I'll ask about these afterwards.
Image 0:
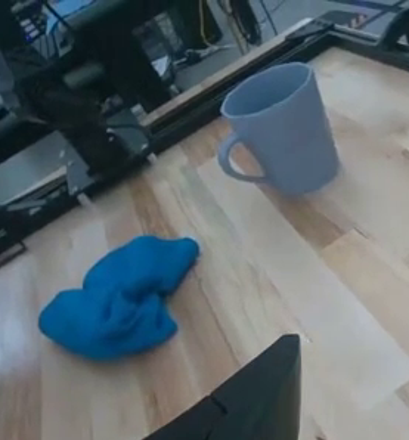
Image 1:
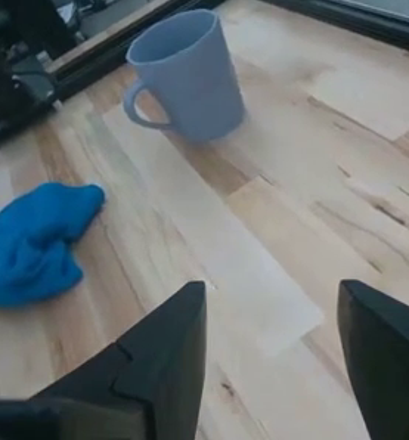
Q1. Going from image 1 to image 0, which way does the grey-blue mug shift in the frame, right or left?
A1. Right

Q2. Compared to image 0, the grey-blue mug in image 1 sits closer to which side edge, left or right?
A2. Left

